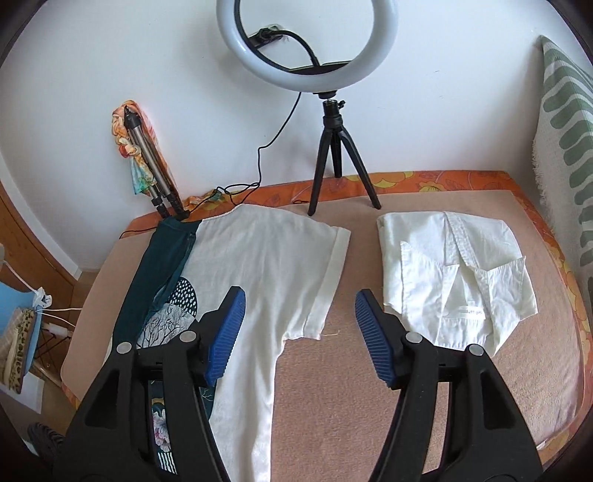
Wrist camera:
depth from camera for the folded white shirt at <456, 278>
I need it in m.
0.258 m.

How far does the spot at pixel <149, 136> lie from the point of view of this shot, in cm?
41.5 cm.

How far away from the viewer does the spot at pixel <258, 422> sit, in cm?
19.8 cm.

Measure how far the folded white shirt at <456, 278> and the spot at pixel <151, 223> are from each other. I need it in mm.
754 mm.

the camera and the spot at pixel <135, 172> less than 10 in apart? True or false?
False.

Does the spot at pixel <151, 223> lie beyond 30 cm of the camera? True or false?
True.

